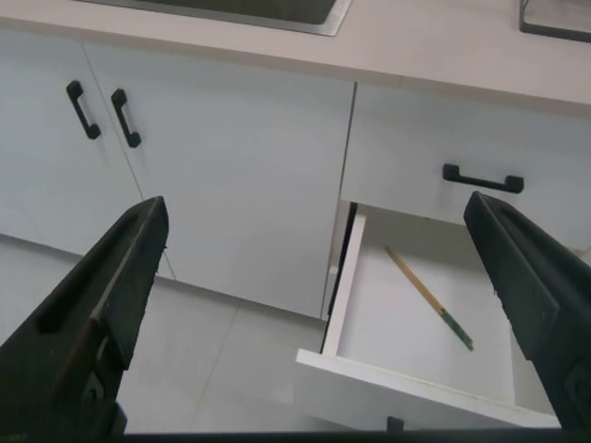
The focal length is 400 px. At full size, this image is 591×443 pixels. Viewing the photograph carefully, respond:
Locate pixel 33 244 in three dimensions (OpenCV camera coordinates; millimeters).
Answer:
(-835, 72, 1253)

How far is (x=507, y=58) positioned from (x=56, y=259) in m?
1.281

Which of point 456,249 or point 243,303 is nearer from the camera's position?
point 456,249

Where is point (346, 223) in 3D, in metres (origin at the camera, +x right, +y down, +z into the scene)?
(0.088, 0.003, 0.719)

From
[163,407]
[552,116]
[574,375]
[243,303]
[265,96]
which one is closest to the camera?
[574,375]

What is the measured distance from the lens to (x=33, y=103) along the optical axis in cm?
68.6

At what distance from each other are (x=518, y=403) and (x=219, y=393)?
0.682 m

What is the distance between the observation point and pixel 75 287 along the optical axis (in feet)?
0.285

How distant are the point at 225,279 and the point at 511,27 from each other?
0.754 meters

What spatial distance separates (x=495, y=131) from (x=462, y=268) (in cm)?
37.3

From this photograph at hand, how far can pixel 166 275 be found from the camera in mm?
1046

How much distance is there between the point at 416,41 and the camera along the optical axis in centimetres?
53.1

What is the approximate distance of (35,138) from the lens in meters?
0.756

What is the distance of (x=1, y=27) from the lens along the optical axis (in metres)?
0.575

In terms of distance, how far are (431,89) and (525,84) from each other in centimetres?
10.7

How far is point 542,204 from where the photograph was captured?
570 millimetres

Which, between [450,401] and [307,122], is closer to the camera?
[450,401]

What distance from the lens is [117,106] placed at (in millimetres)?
608

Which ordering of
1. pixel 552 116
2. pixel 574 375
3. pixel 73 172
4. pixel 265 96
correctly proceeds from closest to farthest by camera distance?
pixel 574 375
pixel 552 116
pixel 265 96
pixel 73 172

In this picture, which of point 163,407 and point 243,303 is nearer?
point 163,407

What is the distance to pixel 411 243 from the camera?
0.838m

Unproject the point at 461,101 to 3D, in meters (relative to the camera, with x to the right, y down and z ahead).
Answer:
(0.197, -0.144, 0.485)

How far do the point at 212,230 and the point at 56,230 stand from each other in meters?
0.481
